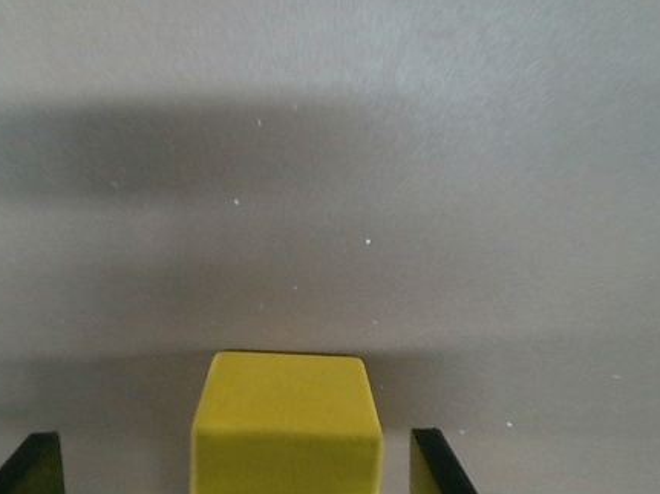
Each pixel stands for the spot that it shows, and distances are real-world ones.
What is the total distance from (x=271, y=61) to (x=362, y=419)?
0.11m

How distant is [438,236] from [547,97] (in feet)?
0.17

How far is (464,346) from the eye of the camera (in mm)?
202

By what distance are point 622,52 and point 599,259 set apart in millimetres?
64

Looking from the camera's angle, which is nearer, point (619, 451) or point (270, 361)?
point (270, 361)

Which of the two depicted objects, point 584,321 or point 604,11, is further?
point 584,321

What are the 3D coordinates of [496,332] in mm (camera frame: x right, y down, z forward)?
(55, 28, 202)

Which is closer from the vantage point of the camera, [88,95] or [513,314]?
[88,95]

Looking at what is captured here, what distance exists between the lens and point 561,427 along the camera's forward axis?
0.693 feet

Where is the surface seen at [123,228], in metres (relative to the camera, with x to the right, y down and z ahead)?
(-0.067, -0.006, 0.186)

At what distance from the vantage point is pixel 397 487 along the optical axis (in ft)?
0.70

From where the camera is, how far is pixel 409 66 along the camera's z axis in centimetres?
18.0

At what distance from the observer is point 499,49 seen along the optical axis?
18.1 centimetres

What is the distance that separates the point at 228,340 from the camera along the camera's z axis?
0.20 meters

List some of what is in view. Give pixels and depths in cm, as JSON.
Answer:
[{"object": "yellow block", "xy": [285, 465], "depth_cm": 15.7}]

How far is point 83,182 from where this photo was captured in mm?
182

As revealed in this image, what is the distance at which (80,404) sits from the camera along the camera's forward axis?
0.20 metres

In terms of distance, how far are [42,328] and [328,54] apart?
0.13 m
